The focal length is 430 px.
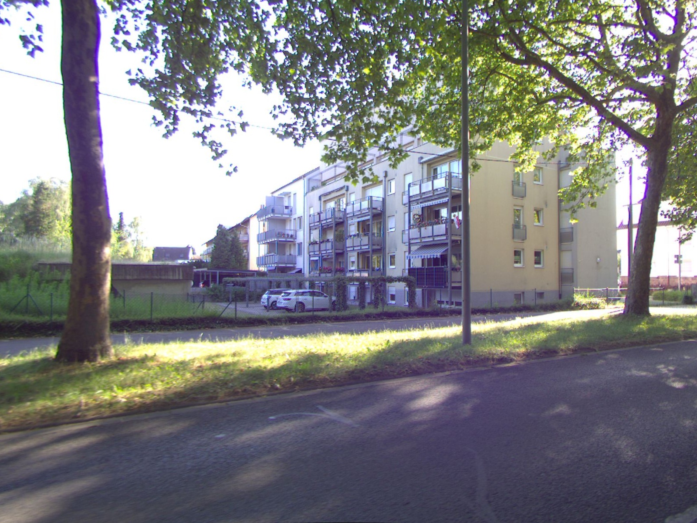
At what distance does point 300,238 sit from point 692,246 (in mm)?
41458

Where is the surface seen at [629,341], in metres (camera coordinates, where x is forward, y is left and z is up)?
(9.26, -6.07, -1.67)

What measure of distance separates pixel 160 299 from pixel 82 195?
487 inches

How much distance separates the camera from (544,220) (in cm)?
2961

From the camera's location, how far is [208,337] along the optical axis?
34.6 feet

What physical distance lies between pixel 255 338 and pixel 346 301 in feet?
79.0

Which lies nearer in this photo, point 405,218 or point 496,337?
point 496,337

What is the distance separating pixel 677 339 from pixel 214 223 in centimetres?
5772

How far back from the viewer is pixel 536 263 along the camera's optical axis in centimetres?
2928

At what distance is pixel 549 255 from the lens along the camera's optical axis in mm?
29825

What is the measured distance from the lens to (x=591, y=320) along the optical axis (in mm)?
12449

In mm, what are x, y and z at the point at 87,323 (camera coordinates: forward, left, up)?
(6021, 3676, -836)

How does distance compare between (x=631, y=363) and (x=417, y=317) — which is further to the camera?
(x=417, y=317)

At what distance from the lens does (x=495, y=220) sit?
2724cm

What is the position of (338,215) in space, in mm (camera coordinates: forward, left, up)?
(38965, 908, 3991)

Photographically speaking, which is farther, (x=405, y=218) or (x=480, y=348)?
(x=405, y=218)

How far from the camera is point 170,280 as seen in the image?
17564 mm

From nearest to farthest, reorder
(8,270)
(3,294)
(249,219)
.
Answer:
(3,294)
(8,270)
(249,219)

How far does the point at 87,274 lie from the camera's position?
5.96 metres

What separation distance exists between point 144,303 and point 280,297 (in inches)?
570

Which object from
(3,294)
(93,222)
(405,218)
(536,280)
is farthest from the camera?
(405,218)

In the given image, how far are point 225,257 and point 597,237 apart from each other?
45811mm

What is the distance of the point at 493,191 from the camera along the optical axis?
27177 mm
